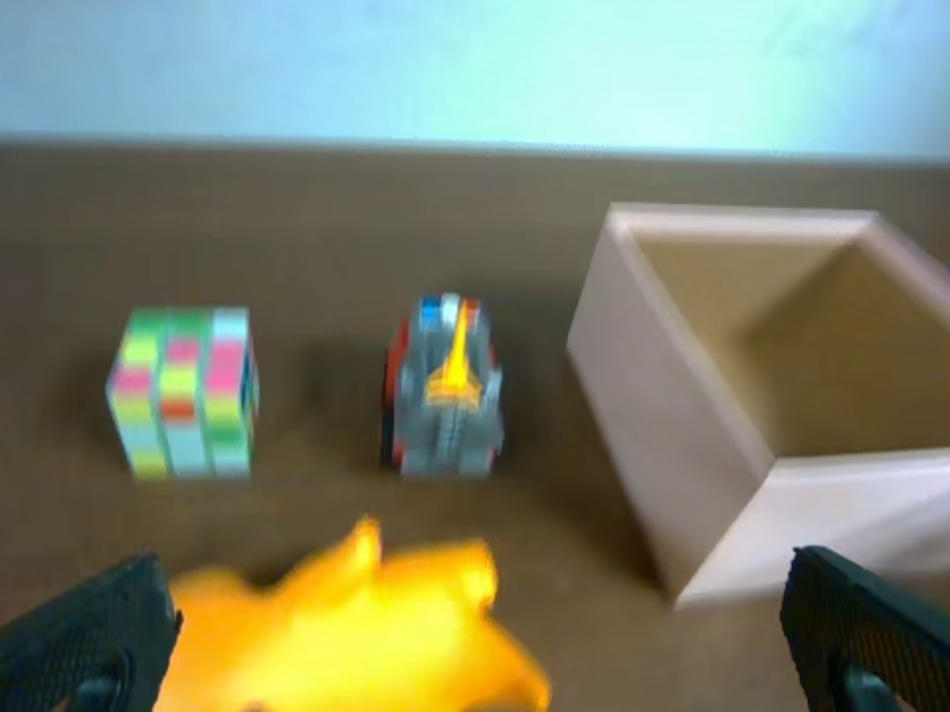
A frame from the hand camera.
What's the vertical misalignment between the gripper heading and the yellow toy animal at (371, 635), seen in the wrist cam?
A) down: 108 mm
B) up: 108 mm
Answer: A)
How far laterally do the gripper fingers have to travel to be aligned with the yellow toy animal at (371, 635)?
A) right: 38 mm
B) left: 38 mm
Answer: B)
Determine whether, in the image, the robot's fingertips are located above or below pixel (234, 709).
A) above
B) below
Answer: A)
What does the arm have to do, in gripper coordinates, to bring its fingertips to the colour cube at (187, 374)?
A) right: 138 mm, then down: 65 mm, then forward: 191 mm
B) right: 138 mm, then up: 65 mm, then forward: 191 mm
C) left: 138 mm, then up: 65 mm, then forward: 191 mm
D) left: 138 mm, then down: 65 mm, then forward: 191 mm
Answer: D)
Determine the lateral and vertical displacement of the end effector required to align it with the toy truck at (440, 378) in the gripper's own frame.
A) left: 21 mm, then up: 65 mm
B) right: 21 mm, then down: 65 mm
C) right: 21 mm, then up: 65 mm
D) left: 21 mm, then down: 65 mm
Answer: D)
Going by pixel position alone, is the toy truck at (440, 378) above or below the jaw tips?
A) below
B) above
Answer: B)
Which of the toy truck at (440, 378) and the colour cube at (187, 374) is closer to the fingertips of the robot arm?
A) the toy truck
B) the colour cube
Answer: A)
